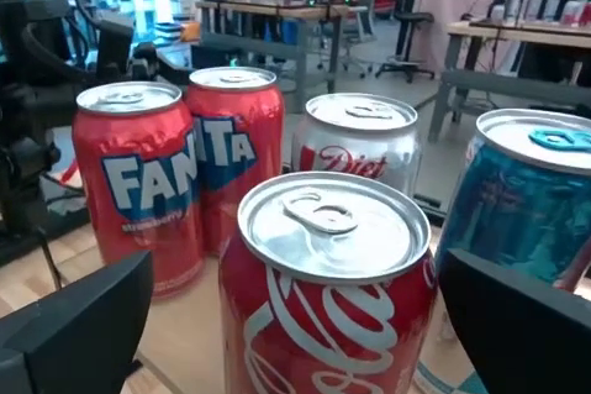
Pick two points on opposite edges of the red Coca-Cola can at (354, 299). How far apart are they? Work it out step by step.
Physical size ≈ 5.7 cm
Opposite edges: (222, 299), (433, 299)
Size in pixels = 433 - 222 = 211 px
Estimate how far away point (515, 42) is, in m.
2.81
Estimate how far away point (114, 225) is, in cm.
21.8
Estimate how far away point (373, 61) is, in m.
4.39
